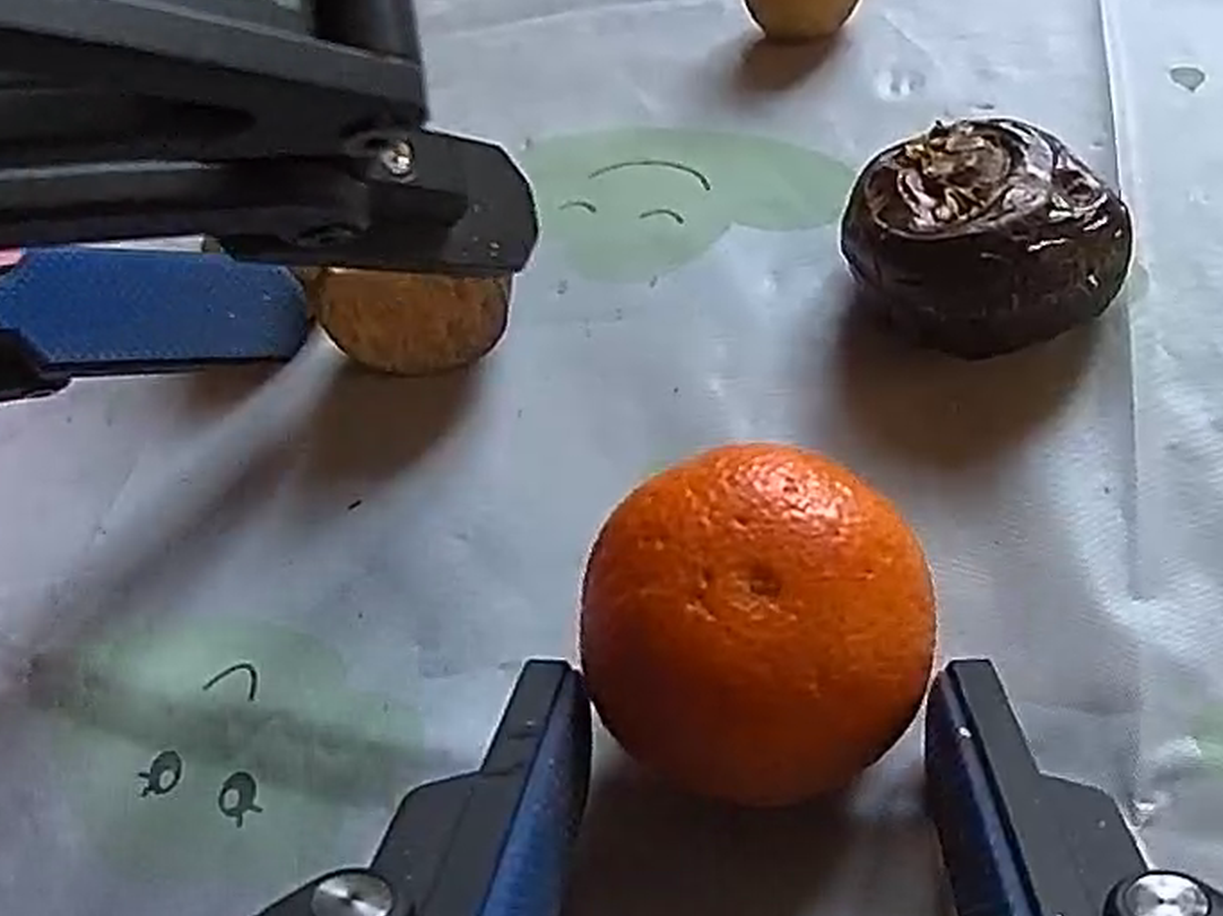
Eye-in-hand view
Q: If we cropped this photo down to only its left half, would the dark wrinkled fruit at pixel x=980, y=239 still be in it? Answer in JSON.
A: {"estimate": "no"}
Q: Counting items across the picture from one side, which side, left or right, should you count from for the dark wrinkled fruit at pixel x=980, y=239 to be counted before the orange at pixel x=761, y=594? Answer in JSON.
A: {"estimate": "right"}
Q: Is it correct to say that the orange at pixel x=761, y=594 sits nearer to the camera than the dark wrinkled fruit at pixel x=980, y=239? Answer in JSON.
A: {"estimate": "yes"}
Q: If you read the image row by row starting at the top edge, which of the dark wrinkled fruit at pixel x=980, y=239 or the orange at pixel x=761, y=594 comes up first? Answer in JSON.
A: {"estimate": "the dark wrinkled fruit"}
Q: If the photo is rotated 90 degrees clockwise, which ends up farther left: the orange at pixel x=761, y=594 or the dark wrinkled fruit at pixel x=980, y=239? Answer in JSON.
A: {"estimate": "the orange"}
